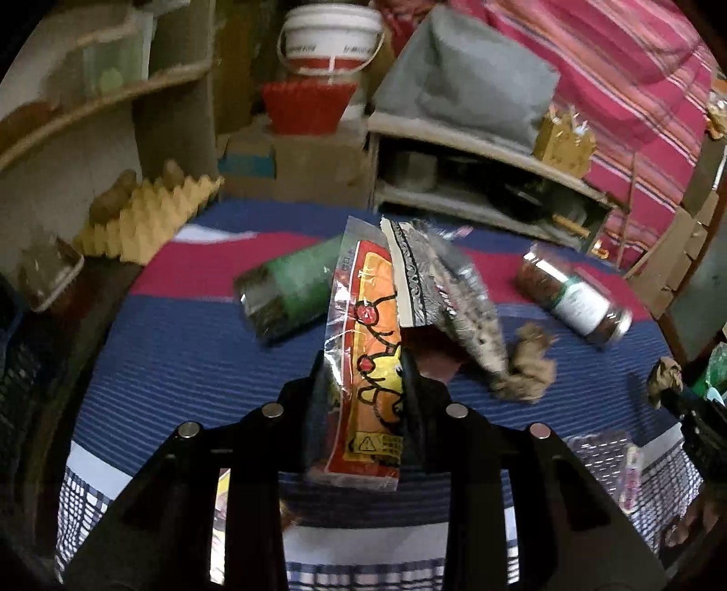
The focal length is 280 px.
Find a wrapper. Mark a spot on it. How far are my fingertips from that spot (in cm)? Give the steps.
Where the fingertips would meet: pixel (363, 363), depth ≈ 13.1 cm
Wrapper: pixel (362, 368), depth ≈ 10.6 cm
Ahead = object depth - fingertip depth = 10.6 - 13.1 = -2.5 cm
Right of the fingertips ≈ 0.0 cm
Down from the fingertips ≈ -0.4 cm
Total distance = √(ahead² + right² + down²) = √((-2.5)² + 0.0² + (-0.4)²) = 2.5 cm
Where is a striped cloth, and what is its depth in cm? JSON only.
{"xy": [180, 358], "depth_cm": 18.7}
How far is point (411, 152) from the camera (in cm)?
68.8
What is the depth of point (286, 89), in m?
0.471
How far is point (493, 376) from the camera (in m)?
0.185
